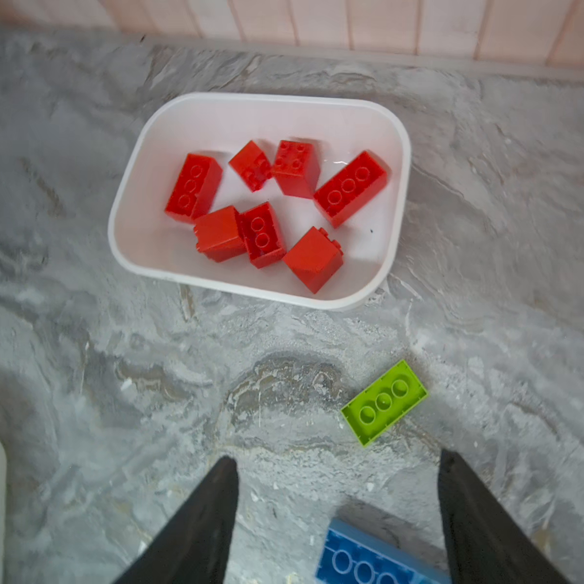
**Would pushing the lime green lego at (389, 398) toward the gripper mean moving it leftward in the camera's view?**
yes

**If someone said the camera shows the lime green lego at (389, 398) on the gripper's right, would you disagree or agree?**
agree

